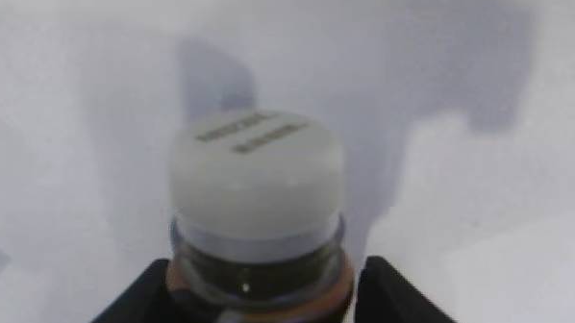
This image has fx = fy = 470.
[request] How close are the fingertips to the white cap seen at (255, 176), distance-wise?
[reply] 5.2 cm
